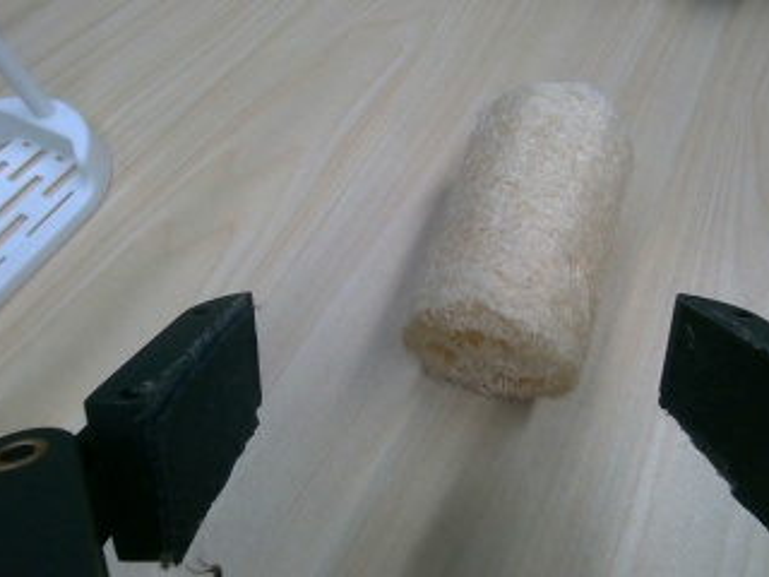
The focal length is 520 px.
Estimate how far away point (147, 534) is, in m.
0.066
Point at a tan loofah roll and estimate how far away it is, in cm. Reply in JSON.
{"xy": [525, 241], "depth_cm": 12.3}
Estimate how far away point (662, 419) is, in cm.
15.1
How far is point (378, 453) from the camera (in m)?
0.147
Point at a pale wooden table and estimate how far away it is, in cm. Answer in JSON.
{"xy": [267, 155], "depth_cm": 20.3}
